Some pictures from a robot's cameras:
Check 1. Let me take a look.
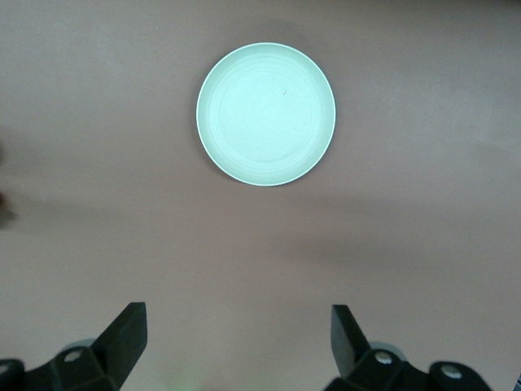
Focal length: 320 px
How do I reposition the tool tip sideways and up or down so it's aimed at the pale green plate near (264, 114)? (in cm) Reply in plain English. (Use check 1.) 1.8 cm to the right and 15.4 cm up in the gripper's frame.
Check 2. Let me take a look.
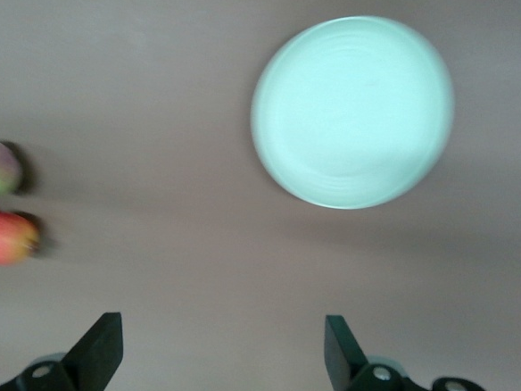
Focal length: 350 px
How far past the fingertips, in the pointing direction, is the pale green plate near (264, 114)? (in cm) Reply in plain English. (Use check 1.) Around 38.3 cm forward.
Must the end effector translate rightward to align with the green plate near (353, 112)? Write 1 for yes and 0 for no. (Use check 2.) 1
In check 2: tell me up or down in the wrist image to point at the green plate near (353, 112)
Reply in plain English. Nudge it up.
